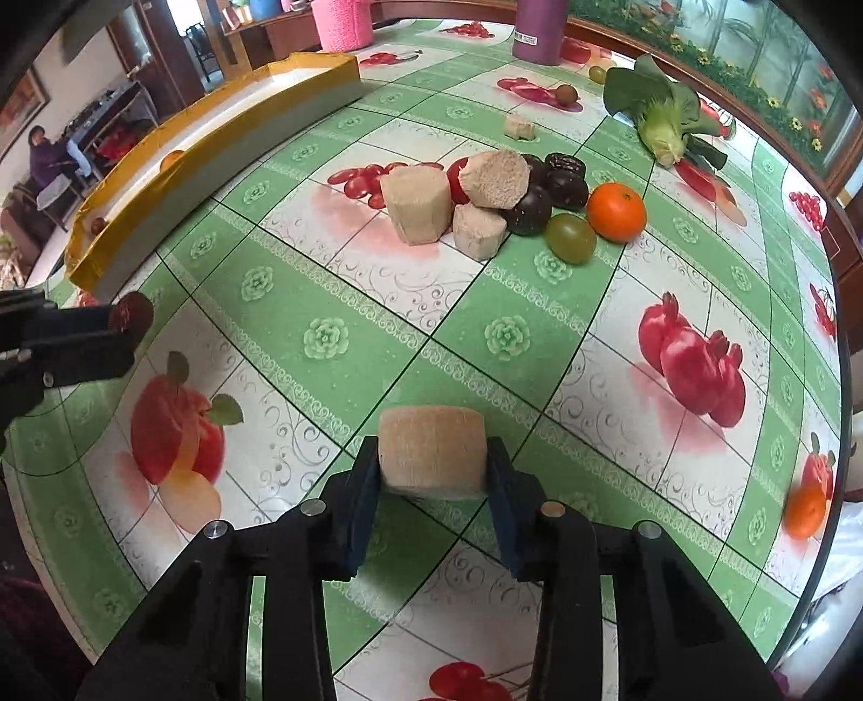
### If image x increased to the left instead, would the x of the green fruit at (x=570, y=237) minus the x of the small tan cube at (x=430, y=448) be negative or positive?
negative

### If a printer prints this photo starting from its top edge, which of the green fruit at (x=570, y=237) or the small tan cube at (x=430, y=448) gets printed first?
the green fruit

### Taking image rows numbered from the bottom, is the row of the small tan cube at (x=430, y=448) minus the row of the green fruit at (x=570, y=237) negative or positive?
negative

